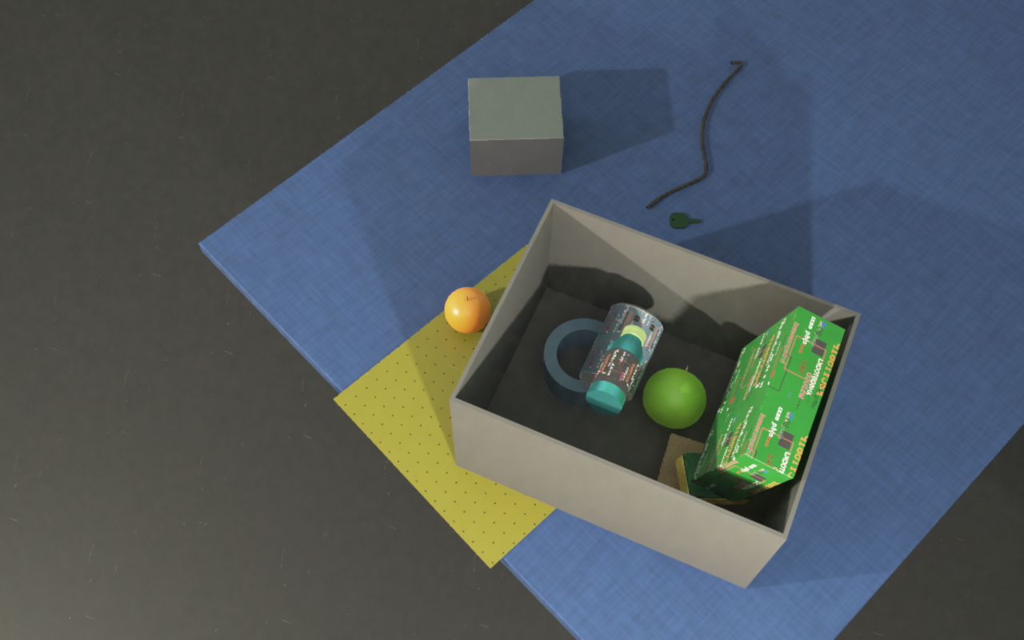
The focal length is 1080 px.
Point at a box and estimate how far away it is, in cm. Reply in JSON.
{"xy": [769, 407], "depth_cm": 119.2}
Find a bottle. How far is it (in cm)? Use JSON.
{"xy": [617, 372], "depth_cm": 128.9}
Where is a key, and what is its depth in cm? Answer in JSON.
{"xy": [681, 221], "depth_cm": 160.3}
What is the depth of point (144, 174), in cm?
246.4
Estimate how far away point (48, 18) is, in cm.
267.6
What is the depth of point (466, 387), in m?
1.274
